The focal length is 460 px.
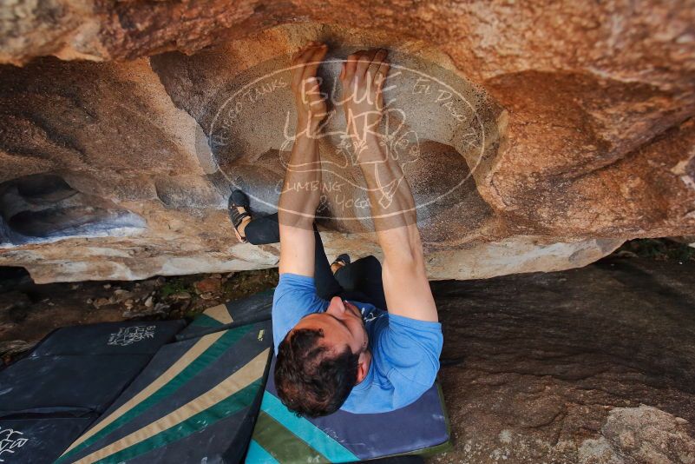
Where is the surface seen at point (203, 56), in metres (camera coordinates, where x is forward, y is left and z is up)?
(1.36, 0.43, 0.52)

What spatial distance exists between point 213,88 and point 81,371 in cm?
179

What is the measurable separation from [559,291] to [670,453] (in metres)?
1.03

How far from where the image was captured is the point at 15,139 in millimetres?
1437

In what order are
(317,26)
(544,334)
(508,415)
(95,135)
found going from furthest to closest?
1. (544,334)
2. (508,415)
3. (95,135)
4. (317,26)

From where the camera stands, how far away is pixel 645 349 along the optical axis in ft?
6.46

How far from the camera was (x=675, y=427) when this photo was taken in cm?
157

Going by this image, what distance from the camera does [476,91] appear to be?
1.31m

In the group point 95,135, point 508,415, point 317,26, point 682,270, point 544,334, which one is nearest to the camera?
point 317,26

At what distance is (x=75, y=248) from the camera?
2.30m

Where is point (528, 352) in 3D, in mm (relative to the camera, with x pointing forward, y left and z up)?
(2025, -800, -530)

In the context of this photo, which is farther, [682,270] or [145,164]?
[682,270]

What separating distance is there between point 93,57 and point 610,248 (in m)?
2.30

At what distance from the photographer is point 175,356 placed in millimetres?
2395

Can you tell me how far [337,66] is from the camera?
1.34 meters

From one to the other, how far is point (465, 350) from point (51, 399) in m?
2.02

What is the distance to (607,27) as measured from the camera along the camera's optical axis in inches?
29.5

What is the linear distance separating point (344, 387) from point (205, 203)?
1100mm

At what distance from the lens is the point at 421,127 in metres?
1.50

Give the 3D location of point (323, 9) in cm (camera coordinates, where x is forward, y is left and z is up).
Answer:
(99, 5, 48)

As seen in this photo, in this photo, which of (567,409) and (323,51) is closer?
(323,51)

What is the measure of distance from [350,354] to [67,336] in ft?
6.81
